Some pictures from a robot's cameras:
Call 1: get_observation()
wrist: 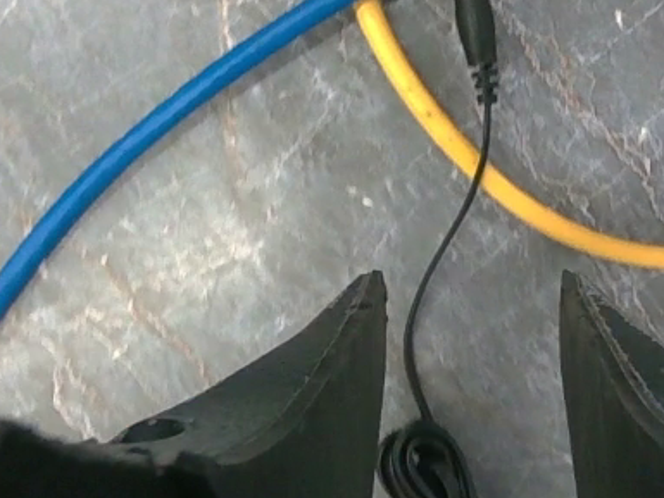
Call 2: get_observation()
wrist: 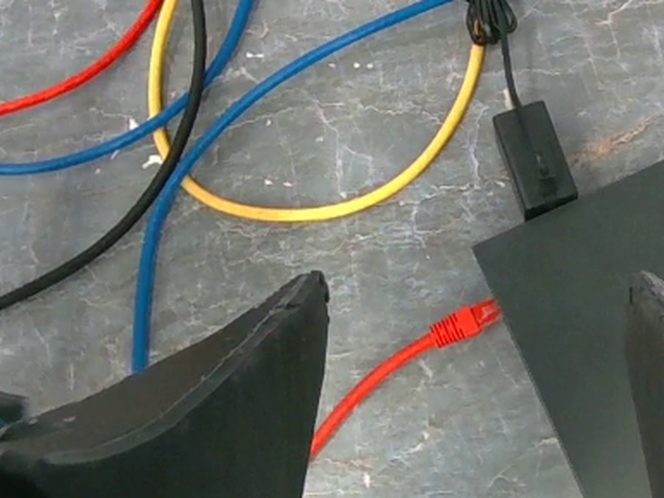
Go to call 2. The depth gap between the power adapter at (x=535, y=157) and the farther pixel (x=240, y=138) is eight centimetres.
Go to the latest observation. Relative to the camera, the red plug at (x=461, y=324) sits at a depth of thirty-four centimetres.
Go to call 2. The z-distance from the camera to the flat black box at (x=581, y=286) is thirty-two centimetres.
